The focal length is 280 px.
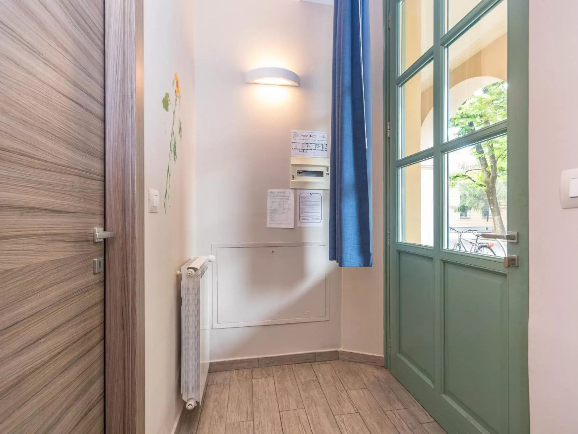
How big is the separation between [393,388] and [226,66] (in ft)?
8.23

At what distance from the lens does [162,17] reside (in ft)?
4.06

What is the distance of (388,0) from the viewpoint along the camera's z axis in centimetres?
194

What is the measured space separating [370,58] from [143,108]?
1.70 m

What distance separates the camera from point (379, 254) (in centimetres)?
201

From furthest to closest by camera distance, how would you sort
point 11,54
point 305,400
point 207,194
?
point 207,194 > point 305,400 > point 11,54

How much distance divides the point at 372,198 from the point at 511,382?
4.26 feet

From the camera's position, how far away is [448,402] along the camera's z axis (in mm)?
1374

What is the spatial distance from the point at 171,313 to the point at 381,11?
2441mm

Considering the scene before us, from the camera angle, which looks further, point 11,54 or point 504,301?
point 504,301

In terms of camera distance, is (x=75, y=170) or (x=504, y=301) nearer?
(x=75, y=170)

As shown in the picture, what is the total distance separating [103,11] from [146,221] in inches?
27.4

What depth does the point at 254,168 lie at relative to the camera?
2109 mm

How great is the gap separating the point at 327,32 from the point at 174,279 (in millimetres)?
2111

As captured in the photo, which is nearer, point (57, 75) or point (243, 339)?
point (57, 75)

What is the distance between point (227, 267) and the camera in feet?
6.81

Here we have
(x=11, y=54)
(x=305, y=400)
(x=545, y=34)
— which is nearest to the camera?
(x=11, y=54)

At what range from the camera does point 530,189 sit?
94 cm

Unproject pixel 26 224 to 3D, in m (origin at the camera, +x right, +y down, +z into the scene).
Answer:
(-0.58, 0.02, 0.64)

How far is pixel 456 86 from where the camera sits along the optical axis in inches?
53.9

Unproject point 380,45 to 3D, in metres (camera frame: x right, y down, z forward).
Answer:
(0.69, -1.27, 2.04)

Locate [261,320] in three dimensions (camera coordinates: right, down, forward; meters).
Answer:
(-0.20, 0.78, 2.10)

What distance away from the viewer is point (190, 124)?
6.16 ft
